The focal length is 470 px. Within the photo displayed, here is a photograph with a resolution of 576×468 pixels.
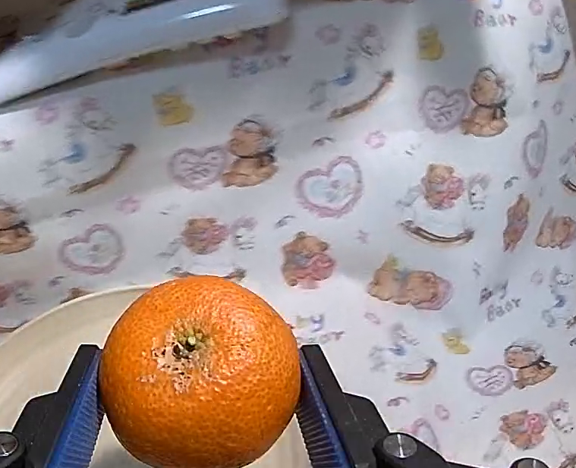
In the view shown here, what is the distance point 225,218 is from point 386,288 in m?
0.102

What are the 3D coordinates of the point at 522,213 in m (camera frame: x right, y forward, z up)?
(0.142, 0.254, 0.012)

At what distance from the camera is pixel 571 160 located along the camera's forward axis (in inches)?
10.61

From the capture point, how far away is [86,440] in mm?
89

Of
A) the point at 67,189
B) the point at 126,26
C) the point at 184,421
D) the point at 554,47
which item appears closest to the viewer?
the point at 184,421

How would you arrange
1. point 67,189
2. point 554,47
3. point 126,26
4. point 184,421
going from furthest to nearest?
1. point 554,47
2. point 67,189
3. point 126,26
4. point 184,421

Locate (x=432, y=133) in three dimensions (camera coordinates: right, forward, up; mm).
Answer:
(79, 237, 53)

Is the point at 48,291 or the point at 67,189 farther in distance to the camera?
the point at 48,291

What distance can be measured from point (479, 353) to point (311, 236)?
4.79 inches

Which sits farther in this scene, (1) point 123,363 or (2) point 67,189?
(2) point 67,189

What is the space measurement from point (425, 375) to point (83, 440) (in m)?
0.184

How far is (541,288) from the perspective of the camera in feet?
0.907

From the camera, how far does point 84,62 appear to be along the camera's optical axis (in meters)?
0.170

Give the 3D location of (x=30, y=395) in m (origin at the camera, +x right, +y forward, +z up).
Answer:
(-0.136, 0.213, -0.089)

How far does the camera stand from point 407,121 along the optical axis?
236 mm

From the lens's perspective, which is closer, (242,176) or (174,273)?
(242,176)

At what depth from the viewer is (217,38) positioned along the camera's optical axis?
7.40 inches

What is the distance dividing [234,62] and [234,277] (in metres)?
0.121

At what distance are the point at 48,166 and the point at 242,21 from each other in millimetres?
112

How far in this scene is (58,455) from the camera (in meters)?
0.071

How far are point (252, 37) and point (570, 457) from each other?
242 millimetres

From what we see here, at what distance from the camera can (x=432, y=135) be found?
237mm

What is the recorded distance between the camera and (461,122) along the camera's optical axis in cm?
23.5
